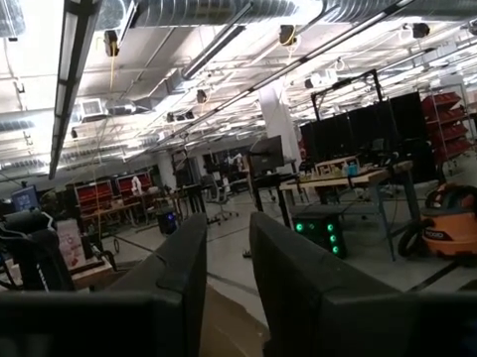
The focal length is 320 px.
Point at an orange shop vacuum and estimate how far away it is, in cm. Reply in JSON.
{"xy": [454, 232], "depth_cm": 259.6}
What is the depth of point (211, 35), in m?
4.236
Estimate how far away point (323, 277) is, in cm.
6.4
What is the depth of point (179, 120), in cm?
577.2
